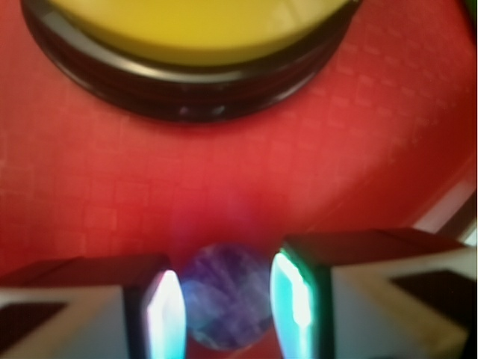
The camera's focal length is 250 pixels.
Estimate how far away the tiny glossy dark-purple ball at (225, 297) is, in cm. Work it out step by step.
Physical size: about 2.0 cm
Opposite edges: (184, 298), (270, 297)
Apparent size = sqrt((270 - 184)^2 + (298 - 297)^2) = 86 px
Distance = focal length * physical size / apparent size = 250 * 2.0 / 86 = 5.8 cm
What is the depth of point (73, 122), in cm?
6.4
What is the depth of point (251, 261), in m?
0.061
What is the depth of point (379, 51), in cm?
7.4
